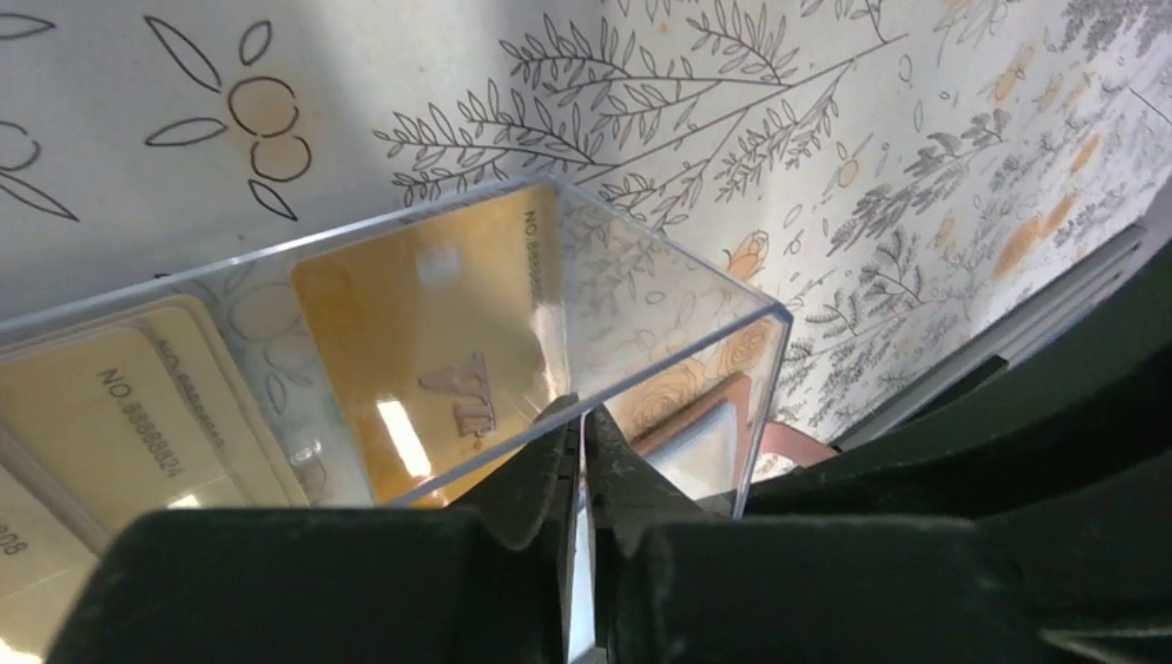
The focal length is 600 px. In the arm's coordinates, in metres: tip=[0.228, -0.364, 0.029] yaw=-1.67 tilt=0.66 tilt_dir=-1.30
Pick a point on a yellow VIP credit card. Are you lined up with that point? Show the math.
Yellow VIP credit card: at (429, 300)
Where the gripper would land if lowered vertically: (545, 378)
Gap right in the picture ≈ -0.027 m
Gap up in the picture ≈ 0.035 m
Picture right, in the arm's axes = (cos(yaw), sin(yaw)) = (cos(-1.67), sin(-1.67)) = (-0.099, -0.995)
Picture up, in the arm's axes = (-sin(yaw), cos(yaw)) = (0.995, -0.099)
Move = gap right × picture right + gap up × picture up = -0.027 × (-0.099, -0.995) + 0.035 × (0.995, -0.099) = (0.037, 0.023) m
Goal = tip + move = (0.228, -0.364) + (0.037, 0.023) = (0.265, -0.341) m
Length of the move = √(0.037² + 0.023²) = 0.044 m
Lined up (within 0.02 m)? 0.044 ≥ 0.02, so no
